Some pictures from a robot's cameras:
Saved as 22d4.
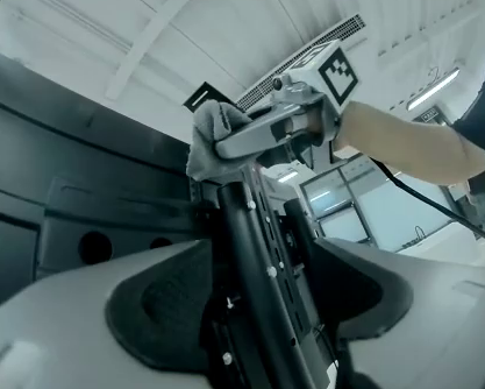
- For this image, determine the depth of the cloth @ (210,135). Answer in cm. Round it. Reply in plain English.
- The camera is 17 cm from the cloth @ (210,135).
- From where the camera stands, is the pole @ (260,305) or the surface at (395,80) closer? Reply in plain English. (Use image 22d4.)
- Looks like the pole @ (260,305).
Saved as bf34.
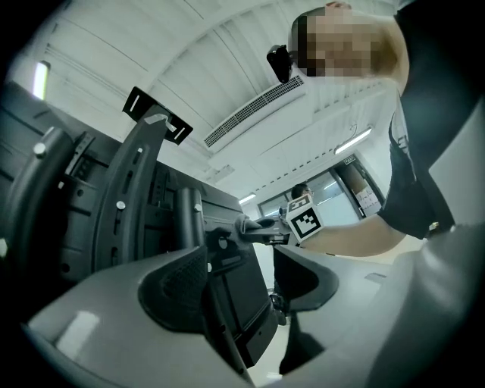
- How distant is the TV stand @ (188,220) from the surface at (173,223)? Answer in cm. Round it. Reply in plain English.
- About 5 cm.
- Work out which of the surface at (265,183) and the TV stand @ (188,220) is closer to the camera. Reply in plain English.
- The TV stand @ (188,220) is closer to the camera.
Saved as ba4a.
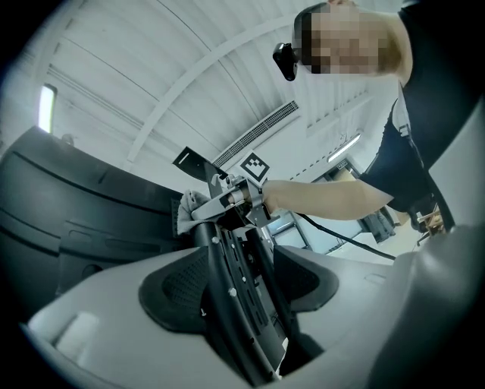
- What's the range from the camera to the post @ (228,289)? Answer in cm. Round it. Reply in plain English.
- Looks like 15 cm.
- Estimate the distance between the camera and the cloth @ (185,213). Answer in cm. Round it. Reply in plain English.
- The camera is 21 cm from the cloth @ (185,213).
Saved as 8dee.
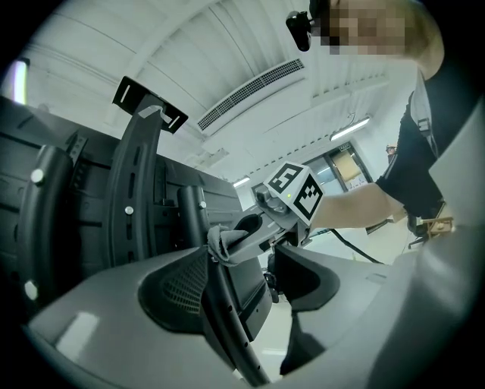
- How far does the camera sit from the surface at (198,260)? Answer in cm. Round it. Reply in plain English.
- Around 8 cm.
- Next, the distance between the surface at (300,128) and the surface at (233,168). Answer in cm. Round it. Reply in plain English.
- 188 cm or so.
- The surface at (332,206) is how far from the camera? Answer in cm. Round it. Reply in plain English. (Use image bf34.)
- About 280 cm.
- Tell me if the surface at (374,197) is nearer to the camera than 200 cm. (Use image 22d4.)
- no
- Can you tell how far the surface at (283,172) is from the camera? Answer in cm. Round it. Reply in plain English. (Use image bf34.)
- The surface at (283,172) sits about 313 cm away.
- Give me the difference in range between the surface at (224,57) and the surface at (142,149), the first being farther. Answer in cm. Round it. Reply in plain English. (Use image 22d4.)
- By about 91 cm.
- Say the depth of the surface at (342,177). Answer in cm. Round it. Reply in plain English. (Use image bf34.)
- Estimated at 273 cm.
